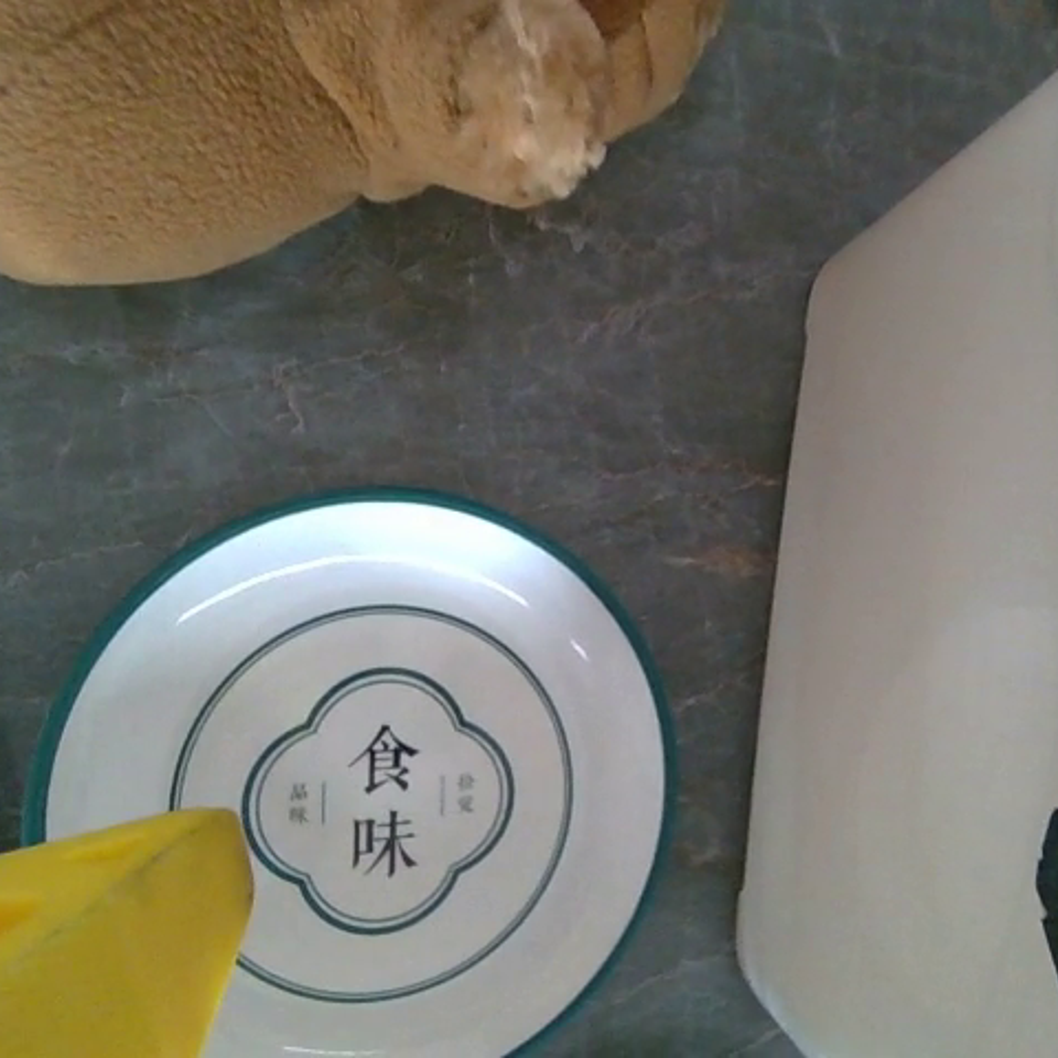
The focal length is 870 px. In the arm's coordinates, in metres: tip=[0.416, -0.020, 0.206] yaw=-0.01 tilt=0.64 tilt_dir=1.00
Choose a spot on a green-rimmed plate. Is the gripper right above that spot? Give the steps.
Green-rimmed plate: at (353, 772)
Spot straight below the gripper: (425, 691)
Error right in the image ≈ -0.021 m
Error up in the image ≈ -0.023 m
Image right, in the arm's axes = (cos(yaw), sin(yaw)) = (cos(-0.01), sin(-0.01)) = (1.000, -0.010)
Image up, in the arm's axes = (-sin(yaw), cos(yaw)) = (0.010, 1.000)
Move = error right × image right + error up × image up = -0.021 × (1.000, -0.010) + (-0.023) × (0.010, 1.000) = (-0.021, -0.023) m
Goal = tip + move = (0.416, -0.020) + (-0.021, -0.023) = (0.395, -0.043) m
Distance to move = √((-0.021)² + (-0.023)²) = 0.031 m
Lined up (within 0.02 m)? 0.031 ≥ 0.02, so no
